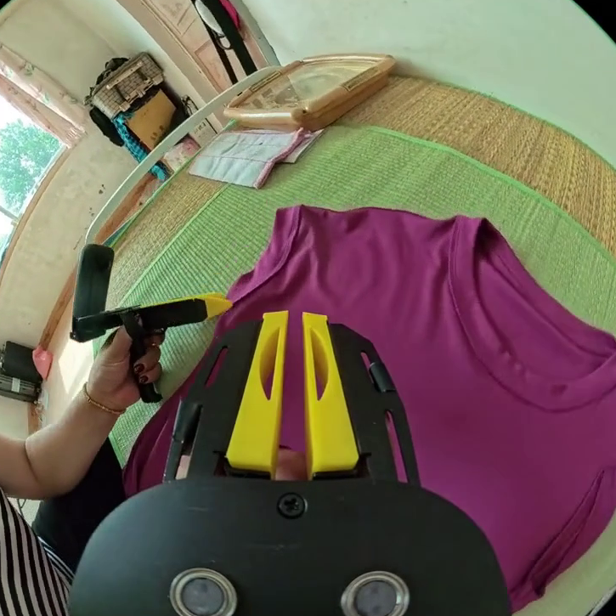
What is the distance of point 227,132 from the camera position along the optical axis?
47.3 cm

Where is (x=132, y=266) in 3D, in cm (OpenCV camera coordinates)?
(-36.4, -9.2, 40.9)

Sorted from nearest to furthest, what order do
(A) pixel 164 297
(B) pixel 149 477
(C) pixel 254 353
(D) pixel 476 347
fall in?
(C) pixel 254 353 → (D) pixel 476 347 → (B) pixel 149 477 → (A) pixel 164 297

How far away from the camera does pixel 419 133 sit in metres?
0.286

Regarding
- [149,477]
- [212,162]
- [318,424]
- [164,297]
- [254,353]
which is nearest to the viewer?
[318,424]

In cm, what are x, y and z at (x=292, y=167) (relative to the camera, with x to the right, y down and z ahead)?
(-2.1, -22.3, 34.3)

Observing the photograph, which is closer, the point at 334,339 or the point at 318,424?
the point at 318,424

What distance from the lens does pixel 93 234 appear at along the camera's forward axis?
1.473 ft

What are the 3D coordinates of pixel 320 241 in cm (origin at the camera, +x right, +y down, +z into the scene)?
(1.5, -7.3, 25.9)

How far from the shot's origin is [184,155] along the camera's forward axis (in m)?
1.285

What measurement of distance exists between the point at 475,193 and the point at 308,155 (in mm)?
252

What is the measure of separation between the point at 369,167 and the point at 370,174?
1.5 centimetres

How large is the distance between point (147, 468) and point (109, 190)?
2515 millimetres

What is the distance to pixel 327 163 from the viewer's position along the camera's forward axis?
0.320 metres

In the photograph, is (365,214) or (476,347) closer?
(476,347)

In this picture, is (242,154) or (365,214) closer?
(365,214)

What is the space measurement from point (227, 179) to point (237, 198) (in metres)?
0.069

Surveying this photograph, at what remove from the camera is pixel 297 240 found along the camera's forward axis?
0.267m

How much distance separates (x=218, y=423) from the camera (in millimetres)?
64

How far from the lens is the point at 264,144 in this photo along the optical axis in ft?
1.261

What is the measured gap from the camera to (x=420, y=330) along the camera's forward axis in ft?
0.644

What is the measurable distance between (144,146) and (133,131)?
0.505 ft

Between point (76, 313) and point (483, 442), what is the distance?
0.415m
